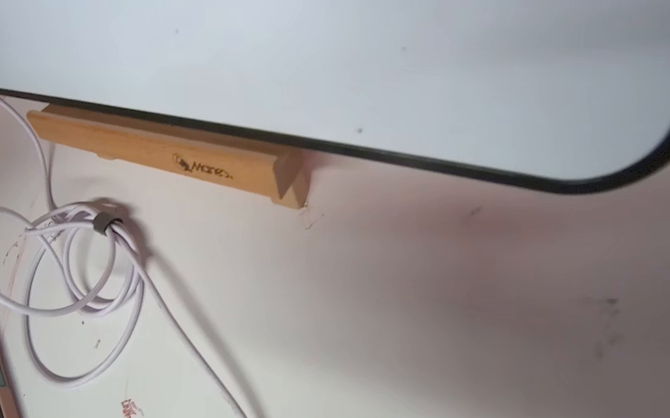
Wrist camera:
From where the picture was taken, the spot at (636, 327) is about 0.184m away.
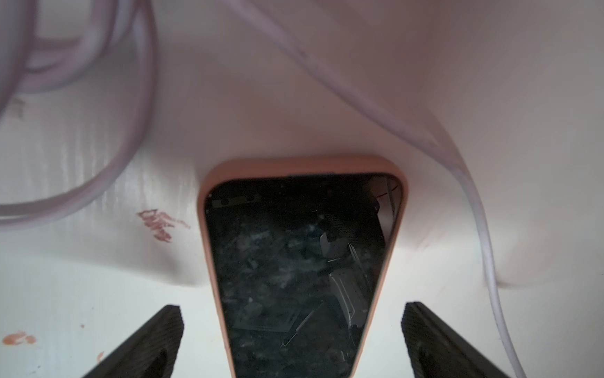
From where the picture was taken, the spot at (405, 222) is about 0.110m away.
